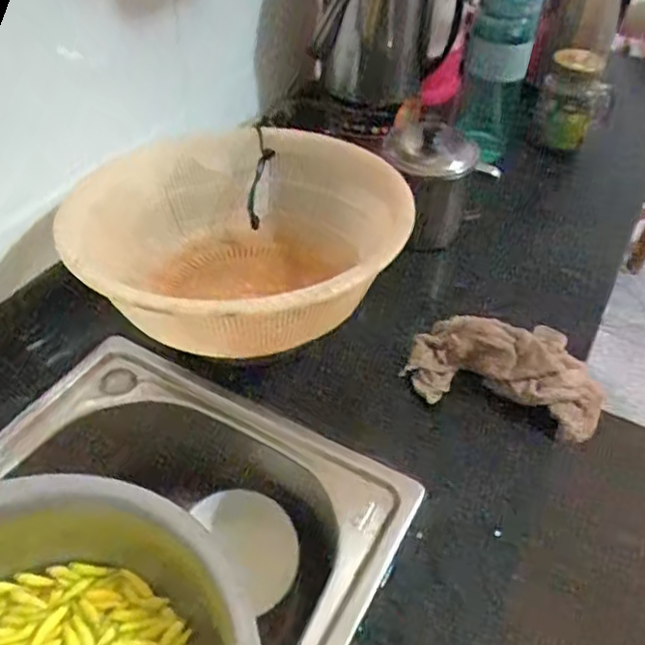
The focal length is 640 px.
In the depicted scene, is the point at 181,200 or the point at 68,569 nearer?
the point at 68,569

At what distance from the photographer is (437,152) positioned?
2.329 ft

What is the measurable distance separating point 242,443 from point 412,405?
170 millimetres

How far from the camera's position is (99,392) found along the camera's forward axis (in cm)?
62.7

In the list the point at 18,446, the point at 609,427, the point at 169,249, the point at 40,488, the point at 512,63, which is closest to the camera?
the point at 40,488

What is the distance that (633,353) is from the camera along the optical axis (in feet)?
5.263

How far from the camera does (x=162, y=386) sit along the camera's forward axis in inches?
24.66

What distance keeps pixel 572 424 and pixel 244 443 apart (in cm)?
30.9

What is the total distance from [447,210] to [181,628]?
0.527 metres

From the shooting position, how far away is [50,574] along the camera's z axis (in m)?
0.556

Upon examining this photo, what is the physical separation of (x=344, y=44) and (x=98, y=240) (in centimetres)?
44.2

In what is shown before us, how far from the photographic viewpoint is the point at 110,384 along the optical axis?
2.076 feet

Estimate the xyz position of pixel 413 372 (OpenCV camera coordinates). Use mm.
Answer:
(90, 49, 638)

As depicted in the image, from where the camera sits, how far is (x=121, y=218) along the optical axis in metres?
0.630

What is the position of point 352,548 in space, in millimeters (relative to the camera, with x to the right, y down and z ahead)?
(25, 189, 538)

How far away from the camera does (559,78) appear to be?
0.852 meters

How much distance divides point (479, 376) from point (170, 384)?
0.300 meters

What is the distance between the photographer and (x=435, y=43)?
89.8 cm

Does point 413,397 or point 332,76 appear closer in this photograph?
point 413,397

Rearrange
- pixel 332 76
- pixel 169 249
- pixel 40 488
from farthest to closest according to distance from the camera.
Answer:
1. pixel 332 76
2. pixel 169 249
3. pixel 40 488

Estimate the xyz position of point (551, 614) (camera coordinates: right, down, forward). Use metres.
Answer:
(0.421, 0.537, 1.183)

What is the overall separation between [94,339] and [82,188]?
15.6 centimetres
